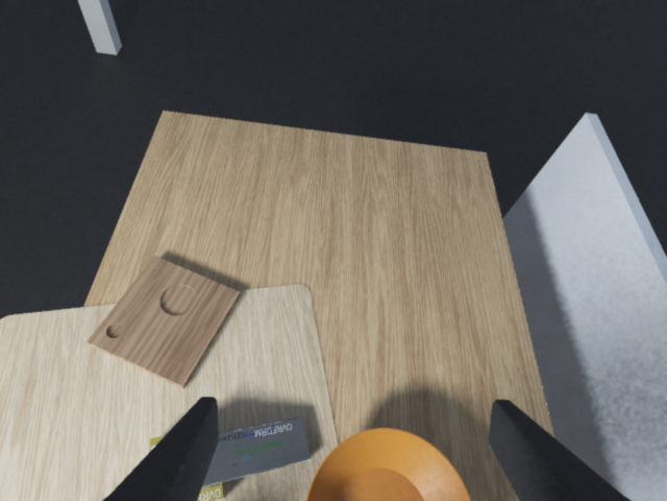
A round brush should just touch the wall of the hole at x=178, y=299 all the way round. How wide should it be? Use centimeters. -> roughly 4.4 centimetres
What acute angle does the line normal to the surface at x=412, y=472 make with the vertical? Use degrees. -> roughly 47 degrees
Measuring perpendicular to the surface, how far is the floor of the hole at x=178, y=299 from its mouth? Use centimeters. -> roughly 0.4 centimetres
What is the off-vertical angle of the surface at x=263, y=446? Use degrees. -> roughly 75 degrees
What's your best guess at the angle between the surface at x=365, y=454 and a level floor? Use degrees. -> roughly 48 degrees
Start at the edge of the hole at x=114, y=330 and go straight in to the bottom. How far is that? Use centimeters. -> roughly 0.4 centimetres
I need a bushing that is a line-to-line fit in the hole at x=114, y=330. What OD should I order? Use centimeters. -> roughly 1.9 centimetres
